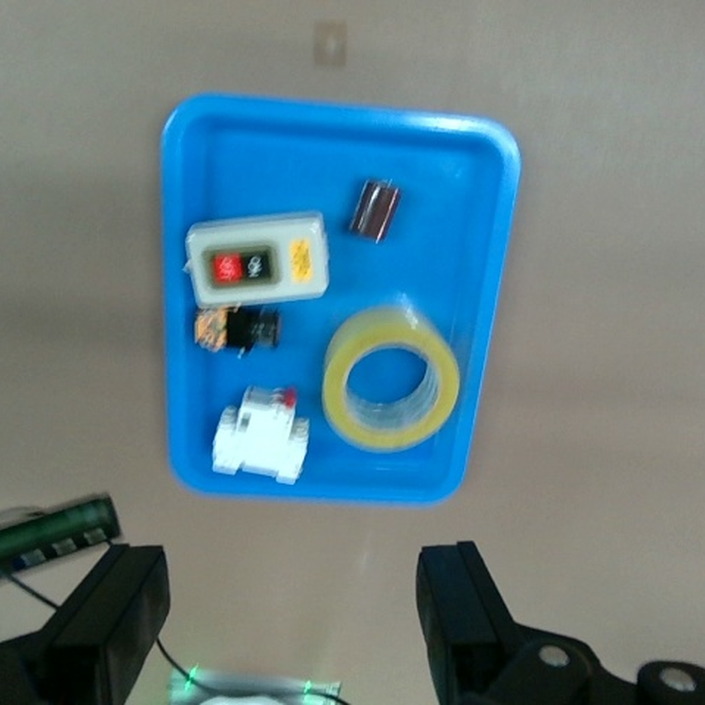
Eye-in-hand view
Prompt: Does the blue tray at pixel (241, 154) fit in 50 cm of space side to side?
Response: Yes

Prompt: What's the actual width across the tape at pixel (398, 425)?
Response: 10.8 cm

Prompt: From where this photo was taken, how far away is the blue tray at pixel (241, 154)?
Response: 43.8 cm

